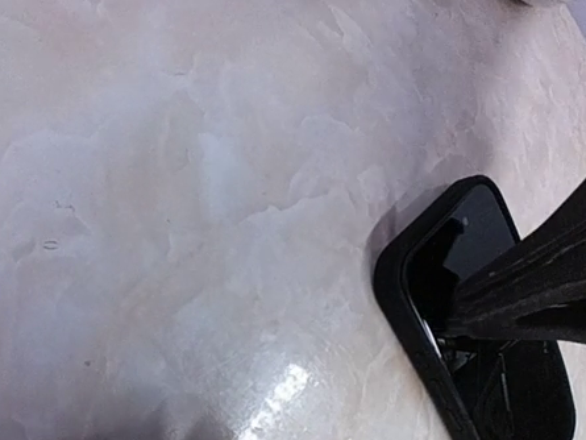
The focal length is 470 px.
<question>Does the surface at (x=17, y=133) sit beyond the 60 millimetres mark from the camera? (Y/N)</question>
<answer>Y</answer>
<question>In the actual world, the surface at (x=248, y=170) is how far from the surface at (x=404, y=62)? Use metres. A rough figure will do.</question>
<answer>0.09 metres</answer>
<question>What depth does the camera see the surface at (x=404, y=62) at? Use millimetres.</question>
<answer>180 millimetres</answer>
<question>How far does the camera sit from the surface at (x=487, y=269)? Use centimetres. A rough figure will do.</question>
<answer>13 centimetres</answer>
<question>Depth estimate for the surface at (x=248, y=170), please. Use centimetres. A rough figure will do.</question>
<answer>13 centimetres</answer>
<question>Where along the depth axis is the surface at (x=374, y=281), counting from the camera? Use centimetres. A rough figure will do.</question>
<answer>15 centimetres</answer>
